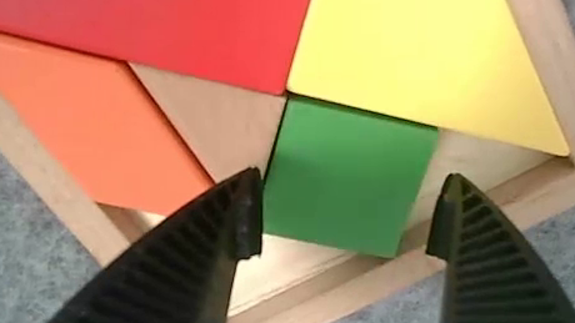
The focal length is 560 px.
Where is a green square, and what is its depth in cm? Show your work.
Pixel: (348, 175)
Opposite edges: (272, 162), (417, 196)
Apparent span = √((417 - 272)² + (196 - 162)²) = 149 px
True span ≈ 3.7 cm
Depth = focal length × true span / apparent span = 560 × 3.7 / 149 = 13.9 cm
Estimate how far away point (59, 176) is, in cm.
13.4
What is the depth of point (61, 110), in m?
0.13
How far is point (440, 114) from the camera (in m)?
0.13
